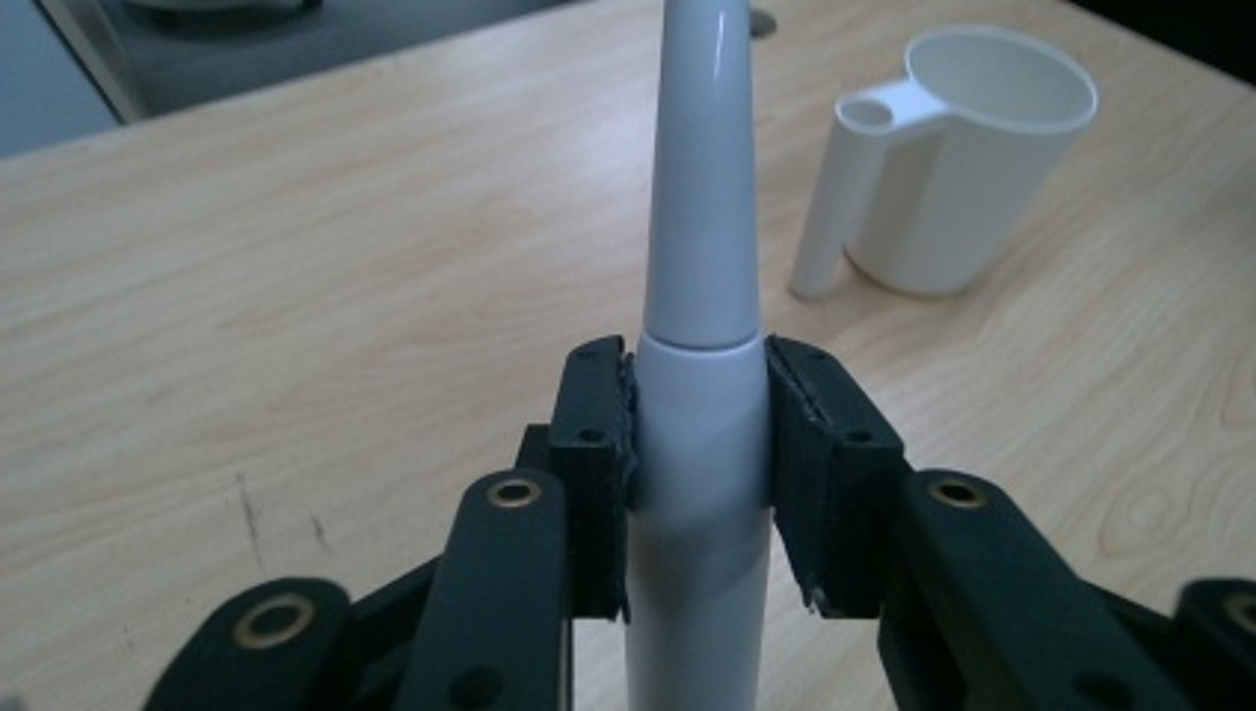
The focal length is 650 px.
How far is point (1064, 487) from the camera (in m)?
0.254
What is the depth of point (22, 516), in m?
0.233
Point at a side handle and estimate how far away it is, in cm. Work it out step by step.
Pixel: (839, 194)
Edge pixels: (800, 243), (910, 85)
Span in pixels = sqrt((910 - 800)**2 + (243 - 85)**2) = 193 px
Physical span ~ 7.5 cm
Depth = focal length * physical span / span in pixels = 650 * 7.5 / 193 = 25.3 cm
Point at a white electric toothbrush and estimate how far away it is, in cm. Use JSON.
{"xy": [703, 297], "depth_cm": 8.6}
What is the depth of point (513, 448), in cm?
25.6
